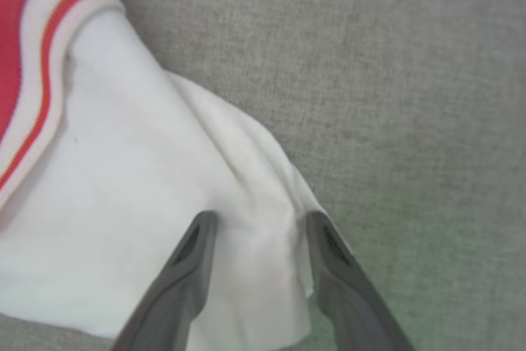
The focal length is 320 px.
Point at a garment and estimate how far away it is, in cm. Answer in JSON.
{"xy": [123, 151], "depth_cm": 10.7}
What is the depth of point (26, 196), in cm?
11.2
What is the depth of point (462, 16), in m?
0.098
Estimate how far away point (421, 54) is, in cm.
9.9
